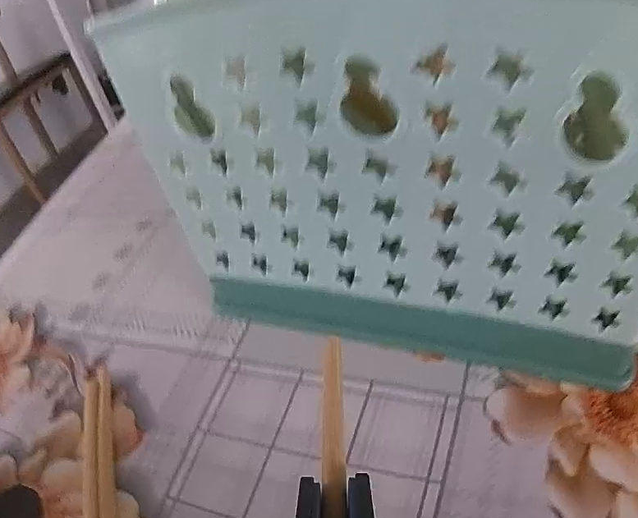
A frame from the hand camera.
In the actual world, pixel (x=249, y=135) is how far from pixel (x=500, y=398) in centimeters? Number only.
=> 12.7
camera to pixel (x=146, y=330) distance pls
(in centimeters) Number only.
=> 23.8
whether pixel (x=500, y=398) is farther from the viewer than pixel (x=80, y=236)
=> No.
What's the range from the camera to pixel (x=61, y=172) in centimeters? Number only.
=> 166.8
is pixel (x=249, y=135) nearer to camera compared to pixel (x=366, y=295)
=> Yes.
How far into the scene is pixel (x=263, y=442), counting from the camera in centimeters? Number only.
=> 17.7
